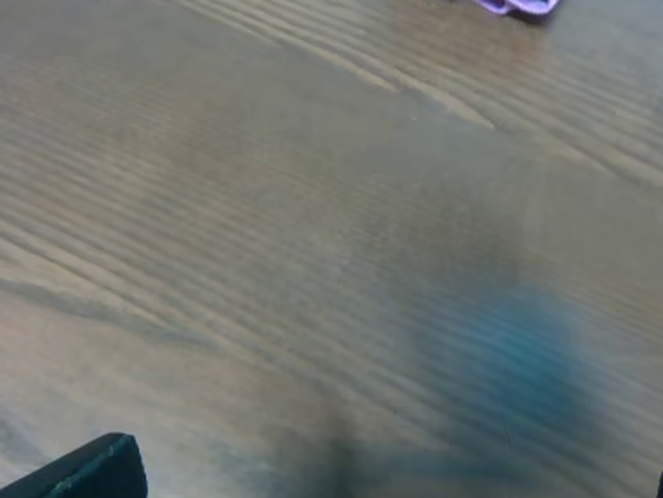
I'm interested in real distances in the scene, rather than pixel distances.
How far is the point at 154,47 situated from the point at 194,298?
6.42 inches

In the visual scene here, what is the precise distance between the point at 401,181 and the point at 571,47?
173 mm

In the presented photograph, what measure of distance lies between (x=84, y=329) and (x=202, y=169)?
0.095m

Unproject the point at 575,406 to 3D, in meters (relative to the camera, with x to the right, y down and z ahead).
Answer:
(0.108, 0.070, 0.237)

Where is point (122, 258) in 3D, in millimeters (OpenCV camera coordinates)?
(-92, 5, 266)

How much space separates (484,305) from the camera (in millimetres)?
261

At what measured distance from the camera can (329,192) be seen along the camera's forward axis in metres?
0.291

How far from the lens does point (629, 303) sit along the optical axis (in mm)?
265

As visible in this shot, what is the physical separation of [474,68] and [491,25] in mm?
48

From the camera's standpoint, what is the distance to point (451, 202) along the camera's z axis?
0.291m

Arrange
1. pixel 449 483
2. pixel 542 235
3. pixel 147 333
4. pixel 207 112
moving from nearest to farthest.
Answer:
pixel 449 483 → pixel 147 333 → pixel 542 235 → pixel 207 112

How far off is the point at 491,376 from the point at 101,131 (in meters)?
0.228

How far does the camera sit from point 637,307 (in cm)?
26.4

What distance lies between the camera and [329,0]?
37.1 cm

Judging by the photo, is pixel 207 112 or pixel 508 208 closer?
pixel 508 208

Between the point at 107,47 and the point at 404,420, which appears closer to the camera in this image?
the point at 404,420

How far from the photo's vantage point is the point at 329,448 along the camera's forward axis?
0.225 m

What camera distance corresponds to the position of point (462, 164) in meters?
0.306

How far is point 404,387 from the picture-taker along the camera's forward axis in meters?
0.239

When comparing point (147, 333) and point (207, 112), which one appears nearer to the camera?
point (147, 333)

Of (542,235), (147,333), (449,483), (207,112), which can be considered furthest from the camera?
(207,112)

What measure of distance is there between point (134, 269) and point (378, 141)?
14.0 centimetres

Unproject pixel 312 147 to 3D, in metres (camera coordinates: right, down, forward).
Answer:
(-0.009, -0.054, 0.305)
